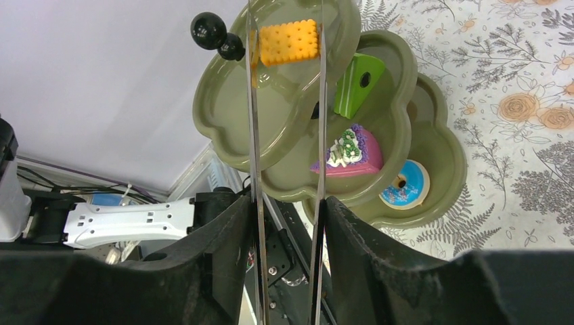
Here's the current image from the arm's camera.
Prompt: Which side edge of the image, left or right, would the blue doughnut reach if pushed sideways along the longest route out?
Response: left

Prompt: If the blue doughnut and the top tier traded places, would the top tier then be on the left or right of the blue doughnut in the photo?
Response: right

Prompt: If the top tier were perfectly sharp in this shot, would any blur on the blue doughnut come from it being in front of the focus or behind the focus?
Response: behind the focus

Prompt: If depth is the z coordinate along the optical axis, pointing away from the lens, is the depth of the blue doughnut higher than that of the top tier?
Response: yes

